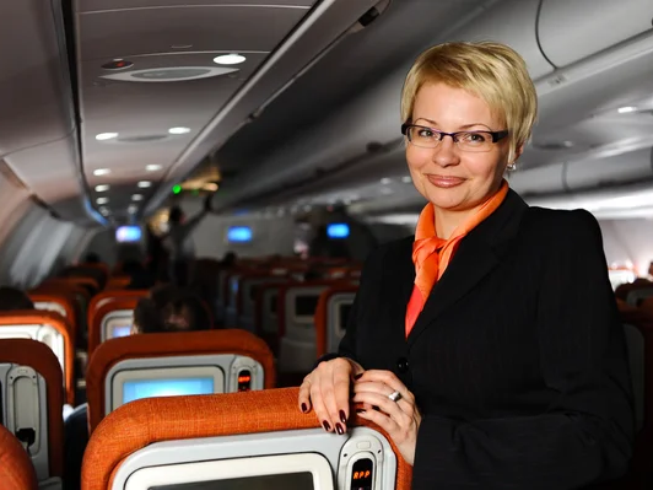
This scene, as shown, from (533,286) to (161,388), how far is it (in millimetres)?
2368

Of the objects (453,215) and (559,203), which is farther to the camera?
(559,203)

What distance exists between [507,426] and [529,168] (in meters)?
9.09

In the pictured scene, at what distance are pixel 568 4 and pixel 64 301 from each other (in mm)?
4603

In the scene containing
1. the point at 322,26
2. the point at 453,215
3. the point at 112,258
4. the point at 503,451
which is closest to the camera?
the point at 503,451

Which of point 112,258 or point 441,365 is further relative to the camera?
point 112,258

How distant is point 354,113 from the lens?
8.72m

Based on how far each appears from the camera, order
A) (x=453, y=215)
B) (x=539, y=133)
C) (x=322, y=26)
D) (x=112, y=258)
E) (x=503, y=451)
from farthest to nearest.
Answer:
1. (x=112, y=258)
2. (x=539, y=133)
3. (x=322, y=26)
4. (x=453, y=215)
5. (x=503, y=451)

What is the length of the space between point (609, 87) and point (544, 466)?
11.8ft

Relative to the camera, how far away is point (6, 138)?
18.6ft

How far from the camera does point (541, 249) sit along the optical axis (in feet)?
5.86

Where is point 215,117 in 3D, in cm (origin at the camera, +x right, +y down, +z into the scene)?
(-73, -84, 634)

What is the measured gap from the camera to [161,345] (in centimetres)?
376

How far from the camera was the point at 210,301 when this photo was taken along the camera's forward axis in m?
15.6

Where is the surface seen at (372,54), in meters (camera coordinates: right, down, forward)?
(0.35, -1.46, 7.43)

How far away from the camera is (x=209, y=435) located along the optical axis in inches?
63.7

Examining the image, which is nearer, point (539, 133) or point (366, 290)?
point (366, 290)

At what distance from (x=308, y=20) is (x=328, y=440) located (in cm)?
216

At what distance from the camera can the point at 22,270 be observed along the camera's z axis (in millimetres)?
14883

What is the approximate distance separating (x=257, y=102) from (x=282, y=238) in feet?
87.6

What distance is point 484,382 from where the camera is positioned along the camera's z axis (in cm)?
180

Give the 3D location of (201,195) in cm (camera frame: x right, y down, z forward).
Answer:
(-357, -141, 2762)

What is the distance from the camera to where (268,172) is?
50.7 ft
